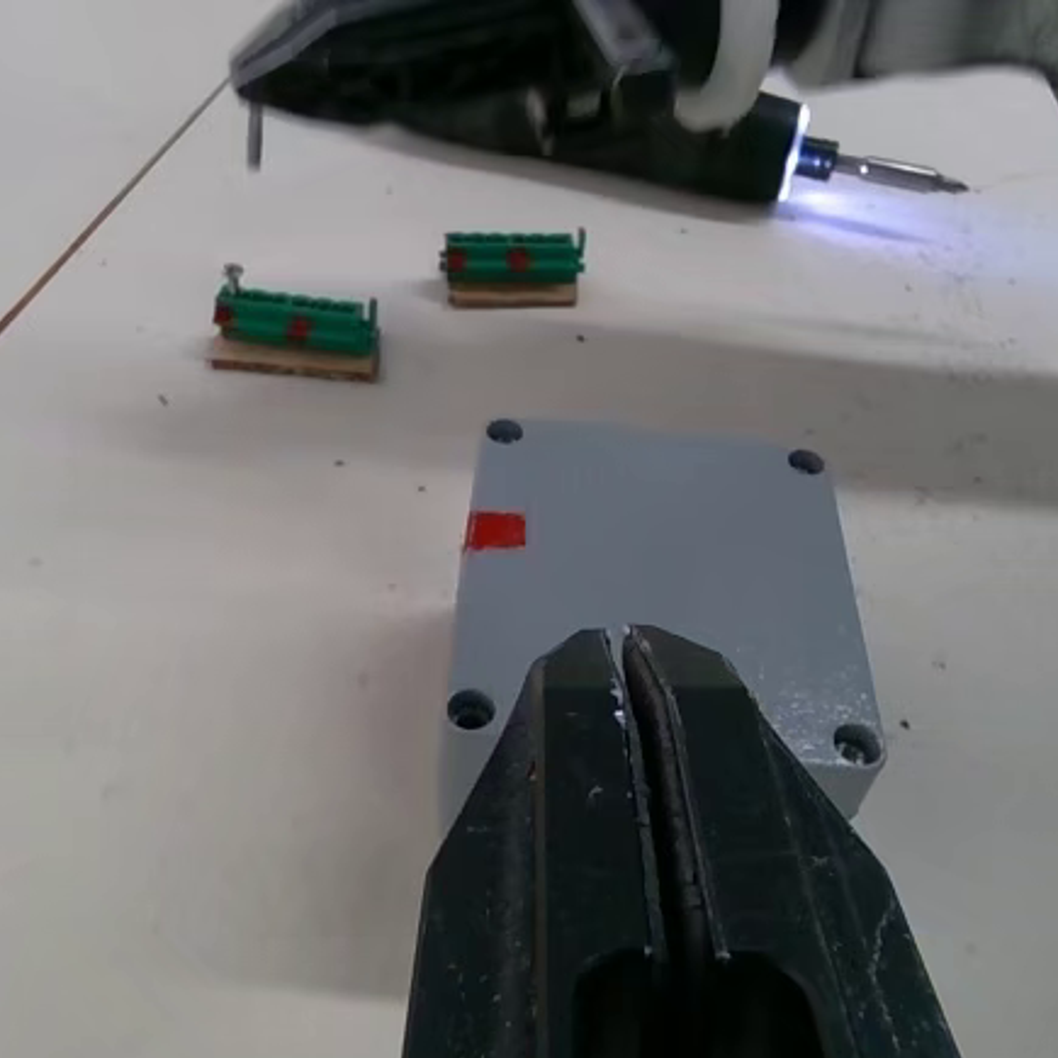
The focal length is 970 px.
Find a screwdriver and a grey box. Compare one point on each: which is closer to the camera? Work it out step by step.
Screwdriver: pixel (740, 159), depth ≈ 36.5 cm
Grey box: pixel (655, 594), depth ≈ 16.9 cm
Depths: 16.9 < 36.5
Answer: grey box
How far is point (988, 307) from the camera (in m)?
0.351
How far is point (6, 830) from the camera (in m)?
0.187
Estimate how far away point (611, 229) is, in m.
0.359
